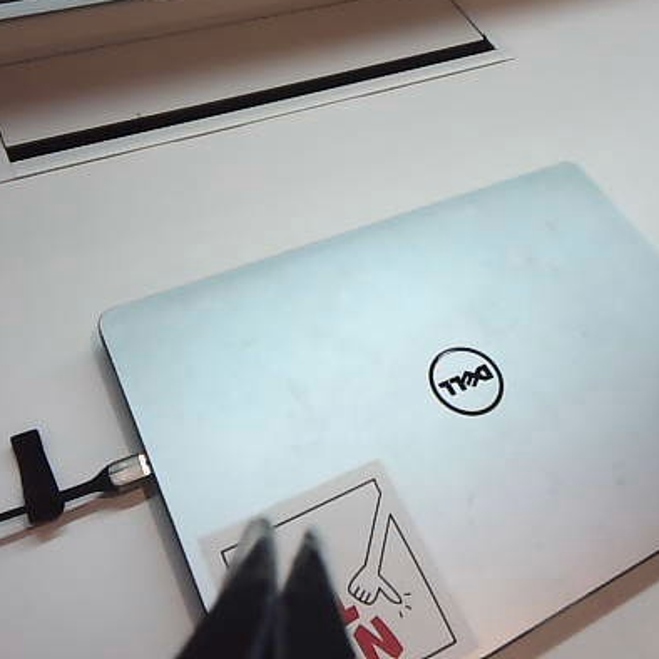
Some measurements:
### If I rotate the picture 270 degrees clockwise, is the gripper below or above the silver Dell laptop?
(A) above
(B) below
(B)

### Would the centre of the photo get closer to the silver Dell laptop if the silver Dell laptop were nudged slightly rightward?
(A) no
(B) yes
(A)

